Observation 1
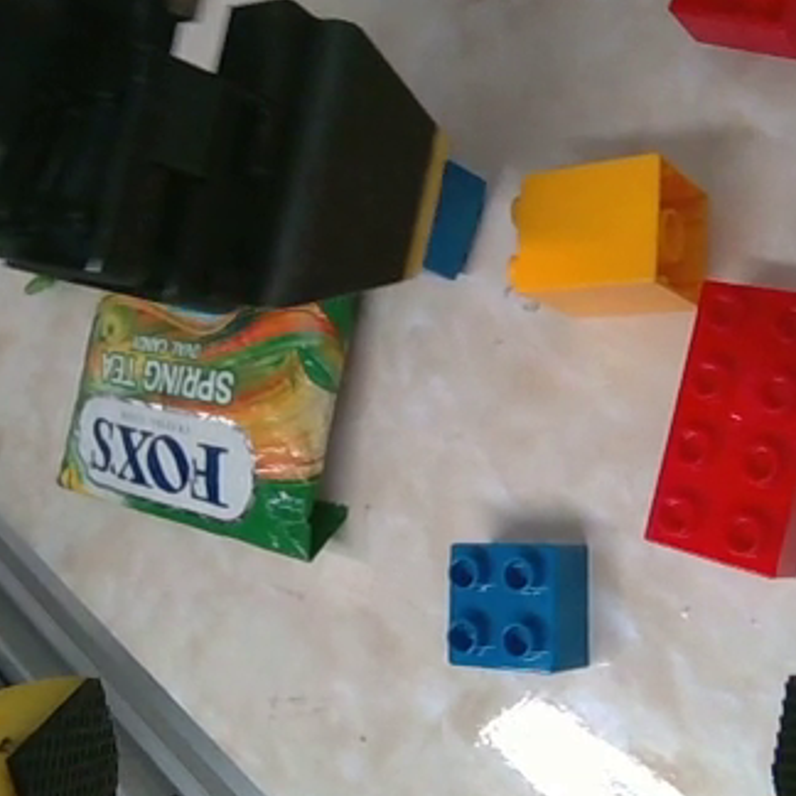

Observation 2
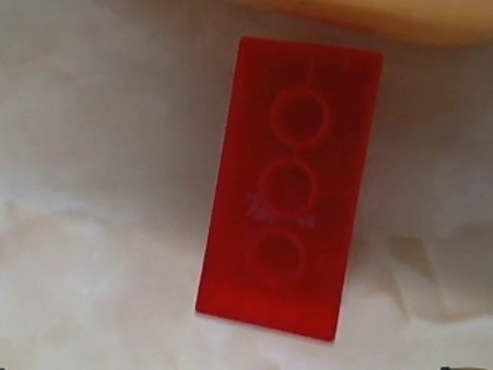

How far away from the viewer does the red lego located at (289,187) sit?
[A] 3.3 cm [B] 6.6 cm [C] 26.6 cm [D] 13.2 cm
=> [D]
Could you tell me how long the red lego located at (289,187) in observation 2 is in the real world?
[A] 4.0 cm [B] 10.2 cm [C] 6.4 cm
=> [C]
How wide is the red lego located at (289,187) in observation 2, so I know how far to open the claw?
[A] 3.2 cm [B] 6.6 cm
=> [A]
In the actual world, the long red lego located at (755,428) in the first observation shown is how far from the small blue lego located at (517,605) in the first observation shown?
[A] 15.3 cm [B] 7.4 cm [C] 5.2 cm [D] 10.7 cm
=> [B]
